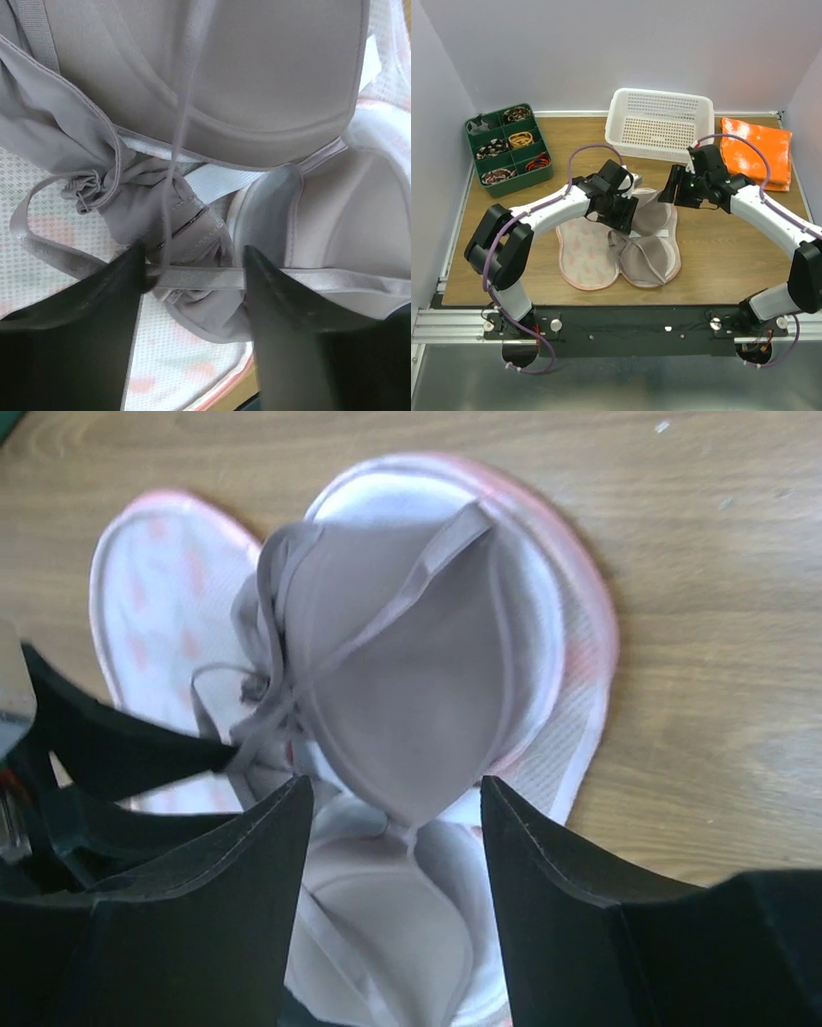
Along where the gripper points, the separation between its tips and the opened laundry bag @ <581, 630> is 74 millimeters.
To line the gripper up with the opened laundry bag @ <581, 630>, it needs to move 72 millimeters to the right.
